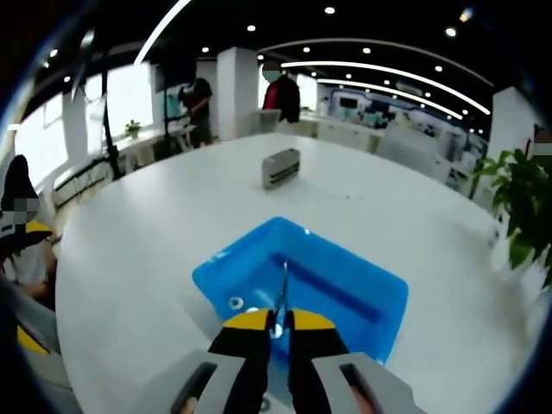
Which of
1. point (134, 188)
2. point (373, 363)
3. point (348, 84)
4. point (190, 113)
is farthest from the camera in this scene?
point (348, 84)

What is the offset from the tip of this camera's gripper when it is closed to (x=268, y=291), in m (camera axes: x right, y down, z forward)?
(-0.015, 0.018, 0.068)

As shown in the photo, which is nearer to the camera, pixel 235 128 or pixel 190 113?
pixel 190 113

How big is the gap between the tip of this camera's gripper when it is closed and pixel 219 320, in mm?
86

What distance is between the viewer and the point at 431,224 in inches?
12.38

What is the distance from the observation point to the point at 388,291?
0.15 m

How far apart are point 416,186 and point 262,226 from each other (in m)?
0.58

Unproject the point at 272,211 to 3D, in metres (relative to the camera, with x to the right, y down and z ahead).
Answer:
(-0.010, -0.014, 0.329)

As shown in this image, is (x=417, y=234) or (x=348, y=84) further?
(x=348, y=84)

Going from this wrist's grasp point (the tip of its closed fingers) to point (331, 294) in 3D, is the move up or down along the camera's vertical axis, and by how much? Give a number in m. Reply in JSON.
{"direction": "down", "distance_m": 0.022}

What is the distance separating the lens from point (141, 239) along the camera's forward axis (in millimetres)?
250

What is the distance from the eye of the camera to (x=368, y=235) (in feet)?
0.93

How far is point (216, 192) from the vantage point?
1.259 feet

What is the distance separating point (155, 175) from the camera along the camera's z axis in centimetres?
48.5

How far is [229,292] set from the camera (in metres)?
0.19

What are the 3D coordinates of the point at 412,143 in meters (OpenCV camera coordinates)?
(1.032, -0.585, 1.038)

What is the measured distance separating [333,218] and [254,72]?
4.40 metres

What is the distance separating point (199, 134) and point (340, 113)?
438.3 centimetres

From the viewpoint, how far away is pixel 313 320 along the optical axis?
0.278 feet

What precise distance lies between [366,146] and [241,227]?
242.1 cm

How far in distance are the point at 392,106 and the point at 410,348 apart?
5508 mm

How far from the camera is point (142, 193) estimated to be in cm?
38.5

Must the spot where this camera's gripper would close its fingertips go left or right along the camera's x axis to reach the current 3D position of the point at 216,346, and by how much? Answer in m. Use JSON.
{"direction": "left", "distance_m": 0.029}

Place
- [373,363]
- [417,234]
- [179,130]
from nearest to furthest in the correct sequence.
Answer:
[373,363]
[417,234]
[179,130]

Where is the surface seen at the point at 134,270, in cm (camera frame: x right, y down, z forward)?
(-20.7, 7.3, 19.6)

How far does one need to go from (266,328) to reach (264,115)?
177.3cm
